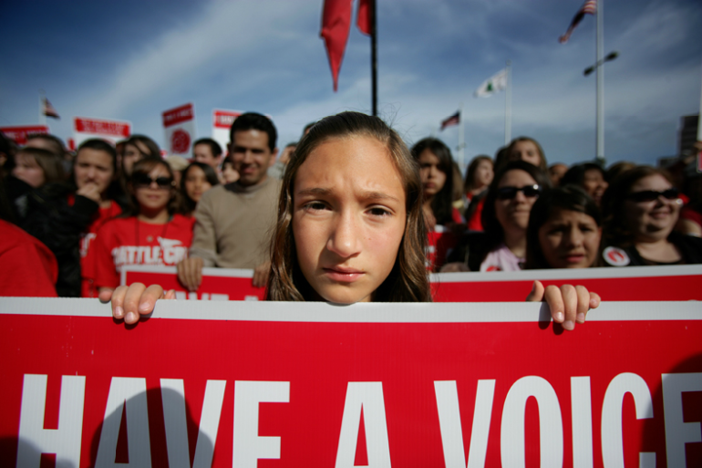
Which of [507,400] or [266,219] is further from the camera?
[266,219]

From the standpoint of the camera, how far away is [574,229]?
2.20 meters

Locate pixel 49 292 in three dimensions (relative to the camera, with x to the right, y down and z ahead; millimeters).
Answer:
(-1191, 231, 1428)

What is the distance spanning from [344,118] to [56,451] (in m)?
1.37

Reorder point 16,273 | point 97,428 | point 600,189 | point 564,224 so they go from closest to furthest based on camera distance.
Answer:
1. point 97,428
2. point 16,273
3. point 564,224
4. point 600,189

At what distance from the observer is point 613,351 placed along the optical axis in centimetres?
104

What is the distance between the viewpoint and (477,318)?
3.44 ft

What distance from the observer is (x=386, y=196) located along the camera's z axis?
1174mm

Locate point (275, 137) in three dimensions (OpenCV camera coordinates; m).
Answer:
(-0.71, -0.92, 3.43)

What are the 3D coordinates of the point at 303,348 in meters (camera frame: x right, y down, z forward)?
(-0.14, 0.33, 1.04)

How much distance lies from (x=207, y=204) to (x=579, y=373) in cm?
278

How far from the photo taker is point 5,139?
3.47 m

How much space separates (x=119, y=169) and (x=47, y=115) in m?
18.4

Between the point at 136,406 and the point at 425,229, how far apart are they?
1.28 metres

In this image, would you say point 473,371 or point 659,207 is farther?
point 659,207

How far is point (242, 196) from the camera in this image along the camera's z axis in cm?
311

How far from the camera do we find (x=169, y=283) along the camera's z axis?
2262 millimetres

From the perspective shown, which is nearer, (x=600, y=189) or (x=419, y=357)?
(x=419, y=357)

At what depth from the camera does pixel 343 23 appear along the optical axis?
531 centimetres

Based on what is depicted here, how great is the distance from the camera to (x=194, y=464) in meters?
0.99

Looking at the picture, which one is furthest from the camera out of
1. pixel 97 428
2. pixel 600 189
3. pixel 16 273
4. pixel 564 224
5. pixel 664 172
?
pixel 600 189

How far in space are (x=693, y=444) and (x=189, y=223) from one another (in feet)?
11.4

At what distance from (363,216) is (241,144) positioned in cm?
236
